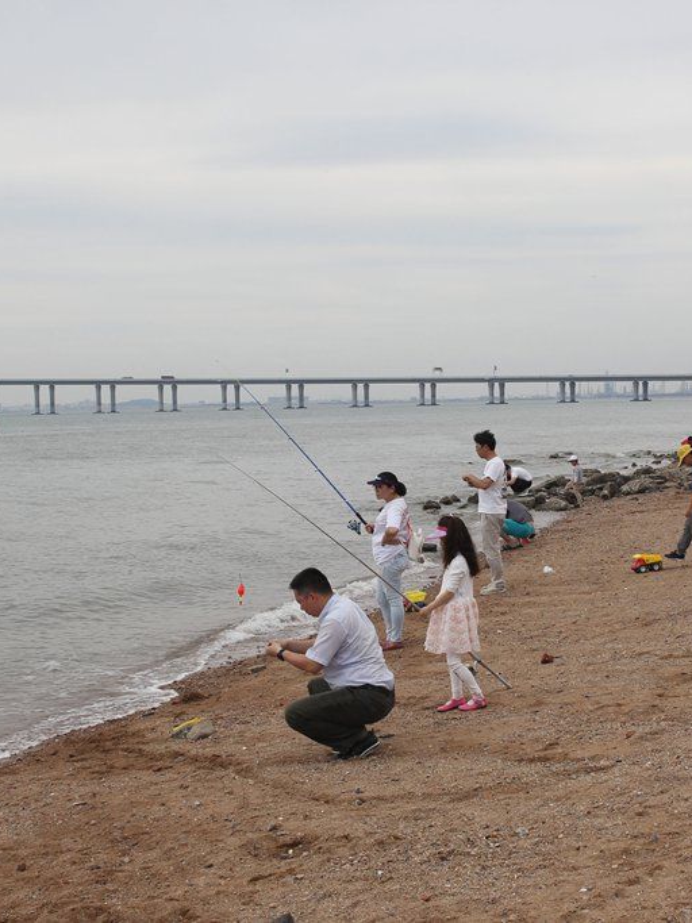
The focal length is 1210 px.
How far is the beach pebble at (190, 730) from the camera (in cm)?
963.3
